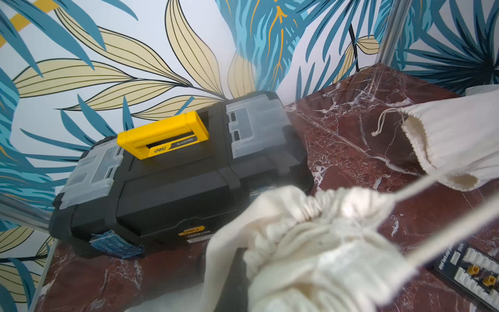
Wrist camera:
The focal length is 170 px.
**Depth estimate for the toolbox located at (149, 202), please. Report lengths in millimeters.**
249mm

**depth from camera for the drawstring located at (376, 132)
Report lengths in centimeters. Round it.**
44cm

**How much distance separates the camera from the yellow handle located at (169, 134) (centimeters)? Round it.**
26cm

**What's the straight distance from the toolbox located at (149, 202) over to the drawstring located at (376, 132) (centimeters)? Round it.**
52cm

